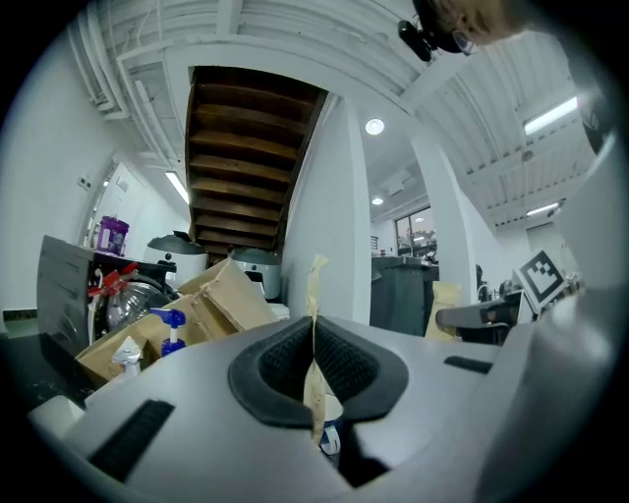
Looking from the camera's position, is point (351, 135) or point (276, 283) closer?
point (351, 135)

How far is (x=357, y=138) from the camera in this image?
2.678 feet

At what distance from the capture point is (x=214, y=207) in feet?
5.374

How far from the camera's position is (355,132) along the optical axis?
2.719 ft

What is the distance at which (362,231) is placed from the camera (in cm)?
66.1

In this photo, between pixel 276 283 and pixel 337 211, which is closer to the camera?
pixel 337 211

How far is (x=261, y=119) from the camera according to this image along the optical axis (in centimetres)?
109.4

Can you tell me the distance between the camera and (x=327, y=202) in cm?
98.8

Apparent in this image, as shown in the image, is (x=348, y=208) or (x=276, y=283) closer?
(x=348, y=208)

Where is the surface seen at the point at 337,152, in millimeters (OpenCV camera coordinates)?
(176, -670, 935)

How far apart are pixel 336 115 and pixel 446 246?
141.1 centimetres

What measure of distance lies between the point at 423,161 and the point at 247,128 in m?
1.728

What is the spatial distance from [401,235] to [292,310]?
697.8cm

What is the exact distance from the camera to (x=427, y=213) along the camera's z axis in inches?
211.72

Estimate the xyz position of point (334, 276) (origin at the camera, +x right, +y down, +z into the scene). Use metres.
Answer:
(0.115, 0.152, 0.760)

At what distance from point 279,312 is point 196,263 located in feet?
2.607

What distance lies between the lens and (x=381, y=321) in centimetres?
73.3

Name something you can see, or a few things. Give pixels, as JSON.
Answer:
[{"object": "tan packet", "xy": [315, 294]}]
